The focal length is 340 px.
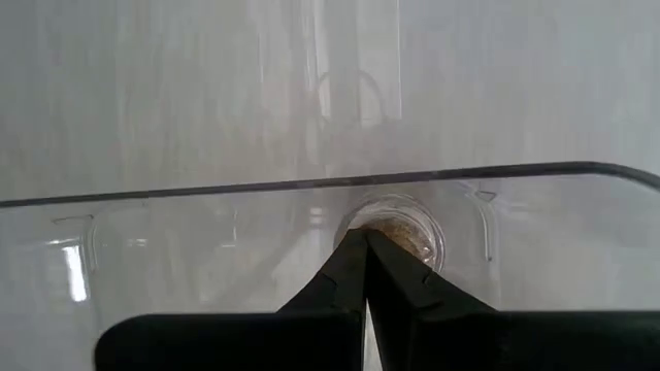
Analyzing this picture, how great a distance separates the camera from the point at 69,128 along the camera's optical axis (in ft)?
0.586

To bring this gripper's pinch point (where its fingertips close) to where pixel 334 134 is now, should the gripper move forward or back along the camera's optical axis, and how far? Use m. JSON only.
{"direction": "forward", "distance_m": 0.051}

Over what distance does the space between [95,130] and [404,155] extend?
162 millimetres

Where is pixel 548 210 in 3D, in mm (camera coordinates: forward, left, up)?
(153, -97, -11)

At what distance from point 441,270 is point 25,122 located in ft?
0.771

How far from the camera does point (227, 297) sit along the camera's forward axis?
0.178m

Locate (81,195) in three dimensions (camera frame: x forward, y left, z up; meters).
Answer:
(0.183, 0.140, -0.005)

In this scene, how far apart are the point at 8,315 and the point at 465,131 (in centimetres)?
28.0

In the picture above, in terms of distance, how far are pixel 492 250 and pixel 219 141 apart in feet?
0.470

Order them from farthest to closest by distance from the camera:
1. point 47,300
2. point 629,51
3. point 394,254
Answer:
point 47,300, point 629,51, point 394,254

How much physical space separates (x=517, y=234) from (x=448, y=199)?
36 mm

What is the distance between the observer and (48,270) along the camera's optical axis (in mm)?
192

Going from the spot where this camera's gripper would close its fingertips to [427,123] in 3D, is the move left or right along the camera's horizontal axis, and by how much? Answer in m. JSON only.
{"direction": "right", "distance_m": 0.032}

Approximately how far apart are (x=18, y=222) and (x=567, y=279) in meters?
0.294

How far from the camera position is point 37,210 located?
188mm

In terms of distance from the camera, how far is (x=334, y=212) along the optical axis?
0.165 meters

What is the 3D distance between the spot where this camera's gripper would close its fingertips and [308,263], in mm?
68

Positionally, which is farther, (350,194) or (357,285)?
(350,194)

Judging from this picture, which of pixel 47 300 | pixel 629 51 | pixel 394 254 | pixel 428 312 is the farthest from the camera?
pixel 47 300

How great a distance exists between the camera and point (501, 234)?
156 mm

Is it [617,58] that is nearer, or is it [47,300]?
[617,58]

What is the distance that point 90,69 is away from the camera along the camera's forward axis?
17.3 cm

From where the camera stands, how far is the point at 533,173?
5.96 inches

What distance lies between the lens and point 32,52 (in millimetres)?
176

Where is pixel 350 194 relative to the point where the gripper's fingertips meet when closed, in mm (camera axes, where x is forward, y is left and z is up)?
(54, 4, 15)

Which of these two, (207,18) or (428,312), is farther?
(207,18)

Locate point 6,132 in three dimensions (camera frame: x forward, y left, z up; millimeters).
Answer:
(184, 182, 30)
